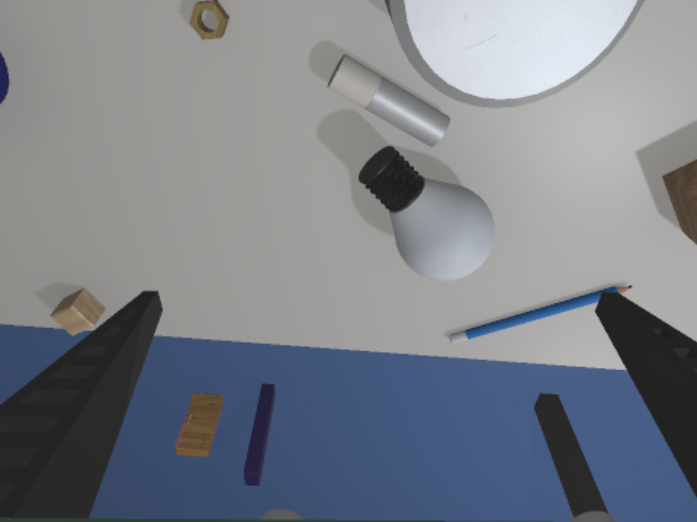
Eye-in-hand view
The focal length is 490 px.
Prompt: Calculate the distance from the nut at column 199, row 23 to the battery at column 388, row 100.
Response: Approximately 4.0 inches.

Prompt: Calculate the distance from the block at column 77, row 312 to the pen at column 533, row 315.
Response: Approximately 12.4 inches.

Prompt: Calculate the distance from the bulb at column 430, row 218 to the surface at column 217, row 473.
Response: Approximately 81.9 inches.

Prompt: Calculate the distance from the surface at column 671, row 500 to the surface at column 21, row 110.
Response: Approximately 101.0 inches.

